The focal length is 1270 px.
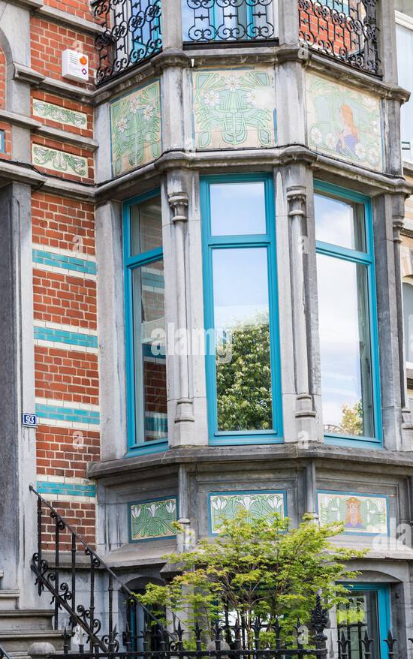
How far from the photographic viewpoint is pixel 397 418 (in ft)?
36.7

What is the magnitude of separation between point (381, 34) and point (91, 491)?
5036 mm

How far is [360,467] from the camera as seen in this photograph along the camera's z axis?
10.7 metres

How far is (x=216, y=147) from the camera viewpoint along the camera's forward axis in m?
10.7

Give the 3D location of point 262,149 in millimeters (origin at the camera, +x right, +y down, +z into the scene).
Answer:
(468, -1503, 10689)

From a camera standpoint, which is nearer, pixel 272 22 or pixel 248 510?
pixel 248 510

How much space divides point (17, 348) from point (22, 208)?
120 centimetres

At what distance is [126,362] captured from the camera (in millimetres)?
11037

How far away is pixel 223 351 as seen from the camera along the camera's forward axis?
10487 millimetres

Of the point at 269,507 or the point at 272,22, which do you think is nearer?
the point at 269,507

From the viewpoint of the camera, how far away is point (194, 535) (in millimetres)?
9906

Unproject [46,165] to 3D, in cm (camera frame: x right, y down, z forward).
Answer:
(-138, -141, 1099)

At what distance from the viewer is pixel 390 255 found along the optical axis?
11547 mm

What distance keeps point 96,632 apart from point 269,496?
1.75m

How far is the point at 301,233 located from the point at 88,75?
2494 millimetres

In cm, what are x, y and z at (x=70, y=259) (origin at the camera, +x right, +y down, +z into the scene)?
(-118, -61, 1107)

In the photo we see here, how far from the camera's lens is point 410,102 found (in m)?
14.7

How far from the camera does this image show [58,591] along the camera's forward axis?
992 cm

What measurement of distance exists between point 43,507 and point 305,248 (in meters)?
3.05

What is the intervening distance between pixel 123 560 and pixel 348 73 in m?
4.66
